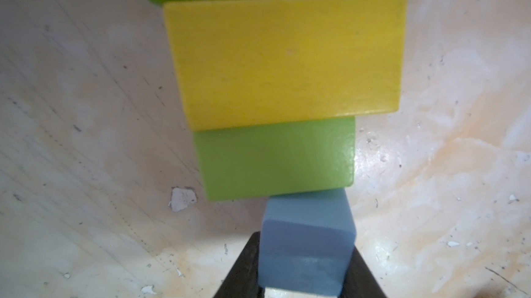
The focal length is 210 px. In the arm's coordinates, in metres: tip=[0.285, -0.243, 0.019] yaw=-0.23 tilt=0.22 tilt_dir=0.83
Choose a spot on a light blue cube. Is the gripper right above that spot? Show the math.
Light blue cube: at (307, 239)
Going straight down, the gripper lands at: (296, 243)
Offset right in the picture ≈ 0.001 m
Offset up in the picture ≈ 0.024 m
Picture right, in the arm's axes = (cos(yaw), sin(yaw)) = (cos(-0.23), sin(-0.23)) = (0.974, -0.228)
Picture up, in the arm's axes = (-sin(yaw), cos(yaw)) = (0.228, 0.974)
Move = offset right * picture right + offset up * picture up = 0.001 * (0.974, -0.228) + 0.024 * (0.228, 0.974) = (0.006, 0.023) m
New position = tip + move = (0.285, -0.243) + (0.006, 0.023) = (0.291, -0.220) m
Distance to move = sqrt(0.006^2 + 0.023^2) = 0.024 m
Lined up (within 0.02 m)? 0.024 >= 0.02, so no
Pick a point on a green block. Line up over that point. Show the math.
Green block: at (297, 156)
Going straight down, the gripper lands at: (296, 243)
Offset right in the picture ≈ -0.002 m
Offset up in the picture ≈ 0.049 m
Picture right, in the arm's axes = (cos(yaw), sin(yaw)) = (cos(-0.23), sin(-0.23)) = (0.974, -0.228)
Picture up, in the arm's axes = (-sin(yaw), cos(yaw)) = (0.228, 0.974)
Move = offset right * picture right + offset up * picture up = -0.002 * (0.974, -0.228) + 0.049 * (0.228, 0.974) = (0.009, 0.048) m
New position = tip + move = (0.285, -0.243) + (0.009, 0.048) = (0.294, -0.195) m
Distance to move = sqrt(0.009^2 + 0.048^2) = 0.049 m
Already lined up (within 0.02 m)? 0.049 >= 0.02, so no
